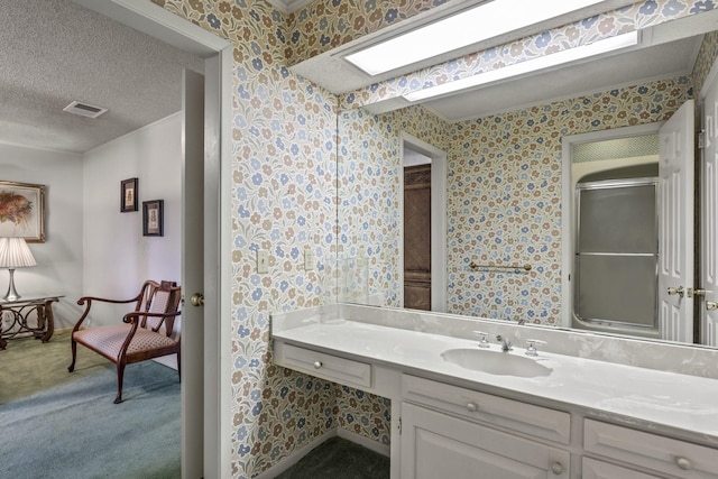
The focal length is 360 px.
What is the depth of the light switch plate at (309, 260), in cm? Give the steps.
Edge pixels: (308, 248), (309, 271)
True size ≈ 12.4 cm
Size in the image = √((309 - 308)² + (271 - 248)²) = 23 px
Distance = focal length · true size / size in the image = 360 · 12.4 / 23 = 194.1 cm
